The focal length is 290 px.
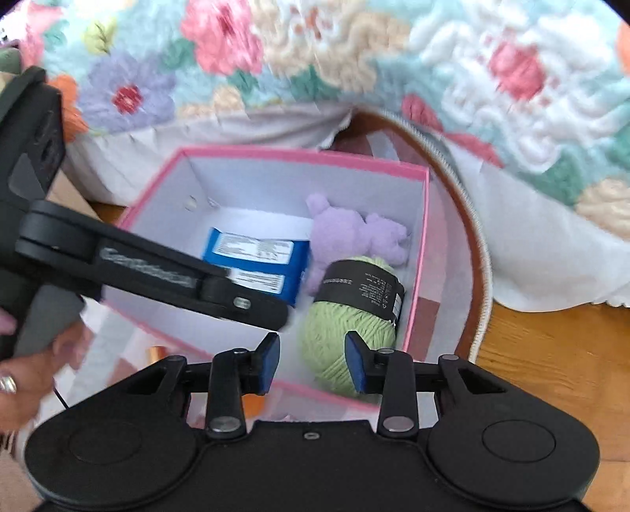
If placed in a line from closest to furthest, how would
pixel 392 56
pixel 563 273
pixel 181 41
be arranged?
1. pixel 392 56
2. pixel 563 273
3. pixel 181 41

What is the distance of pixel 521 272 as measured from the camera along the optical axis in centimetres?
25.4

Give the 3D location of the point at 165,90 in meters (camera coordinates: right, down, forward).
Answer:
(-0.207, -0.254, 0.324)

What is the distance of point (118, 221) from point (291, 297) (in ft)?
1.210

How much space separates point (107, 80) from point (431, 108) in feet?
1.396

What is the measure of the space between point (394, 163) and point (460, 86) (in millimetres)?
103

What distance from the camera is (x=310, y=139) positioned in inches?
15.27

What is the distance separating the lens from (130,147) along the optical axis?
1.254 ft

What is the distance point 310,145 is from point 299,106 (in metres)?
0.072

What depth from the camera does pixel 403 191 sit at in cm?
28.1

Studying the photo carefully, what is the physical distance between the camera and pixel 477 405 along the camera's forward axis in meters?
0.057

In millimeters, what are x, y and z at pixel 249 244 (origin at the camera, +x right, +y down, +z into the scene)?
(-72, -29, 336)

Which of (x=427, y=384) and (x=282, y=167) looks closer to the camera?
(x=427, y=384)

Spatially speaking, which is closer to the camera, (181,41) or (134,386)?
(134,386)

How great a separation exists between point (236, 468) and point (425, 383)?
0.065 meters

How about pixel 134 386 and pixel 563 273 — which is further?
pixel 563 273

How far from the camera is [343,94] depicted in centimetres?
27.6

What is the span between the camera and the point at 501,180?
0.211 metres

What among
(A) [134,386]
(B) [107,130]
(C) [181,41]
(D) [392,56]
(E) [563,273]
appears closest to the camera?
(A) [134,386]

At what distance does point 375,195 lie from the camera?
11.93 inches

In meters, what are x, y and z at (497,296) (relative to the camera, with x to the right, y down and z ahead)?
(0.216, 0.031, 0.293)

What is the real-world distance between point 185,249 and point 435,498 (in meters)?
0.381

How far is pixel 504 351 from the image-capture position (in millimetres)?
264
